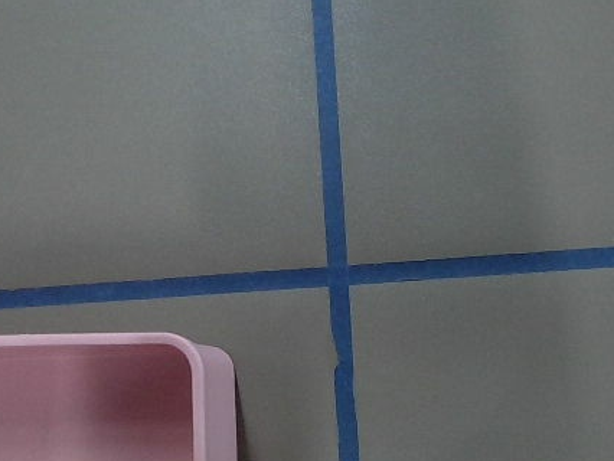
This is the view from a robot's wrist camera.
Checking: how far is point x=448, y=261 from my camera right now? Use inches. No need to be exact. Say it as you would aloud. thirteen inches
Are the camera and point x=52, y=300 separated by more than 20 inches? no
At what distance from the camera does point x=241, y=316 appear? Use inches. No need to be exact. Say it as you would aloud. thirteen inches
